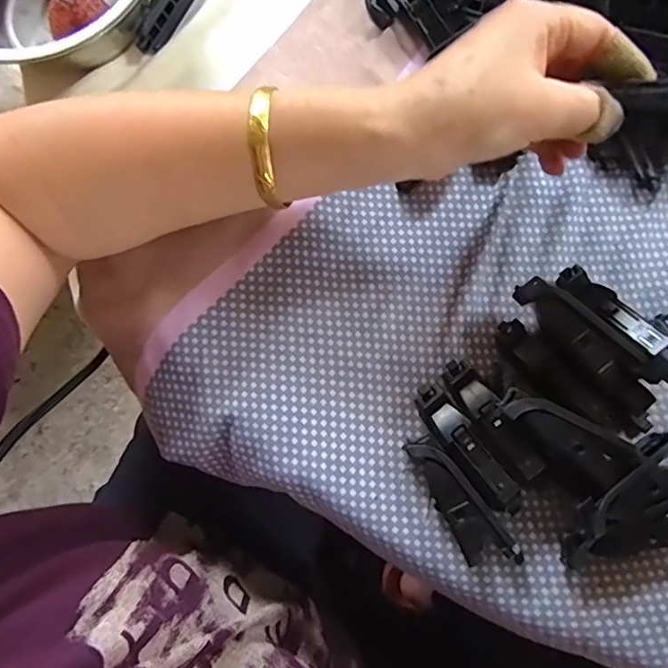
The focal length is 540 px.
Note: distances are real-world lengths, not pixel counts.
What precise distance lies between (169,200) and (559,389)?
0.209 meters

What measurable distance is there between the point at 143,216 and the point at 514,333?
0.195m

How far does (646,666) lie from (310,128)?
0.959 feet

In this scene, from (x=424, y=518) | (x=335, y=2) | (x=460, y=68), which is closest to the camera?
(x=460, y=68)

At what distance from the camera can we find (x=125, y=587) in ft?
0.865

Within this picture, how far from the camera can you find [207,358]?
289 millimetres

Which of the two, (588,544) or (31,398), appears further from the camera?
(31,398)

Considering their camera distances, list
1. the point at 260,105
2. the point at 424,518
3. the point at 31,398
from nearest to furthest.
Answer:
1. the point at 260,105
2. the point at 424,518
3. the point at 31,398

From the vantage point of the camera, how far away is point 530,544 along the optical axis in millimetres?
263

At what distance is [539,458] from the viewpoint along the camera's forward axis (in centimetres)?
24.6

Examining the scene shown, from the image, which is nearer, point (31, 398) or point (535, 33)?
point (535, 33)

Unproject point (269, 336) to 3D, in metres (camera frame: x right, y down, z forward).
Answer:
(-0.033, 0.001, 0.285)

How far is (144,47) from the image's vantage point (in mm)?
319

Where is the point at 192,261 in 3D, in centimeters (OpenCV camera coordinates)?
(-7.6, -4.0, 29.4)

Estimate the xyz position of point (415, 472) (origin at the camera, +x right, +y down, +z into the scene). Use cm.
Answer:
(4.2, 7.0, 27.2)

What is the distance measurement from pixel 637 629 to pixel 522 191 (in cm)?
22.9

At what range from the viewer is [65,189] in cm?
24.7

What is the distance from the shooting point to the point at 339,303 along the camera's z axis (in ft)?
0.948

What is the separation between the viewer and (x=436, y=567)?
0.872 ft

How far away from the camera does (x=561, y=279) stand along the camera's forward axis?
272 mm

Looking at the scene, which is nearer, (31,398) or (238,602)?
(238,602)

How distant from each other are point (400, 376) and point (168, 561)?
0.160 meters

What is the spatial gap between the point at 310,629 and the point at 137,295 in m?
0.245
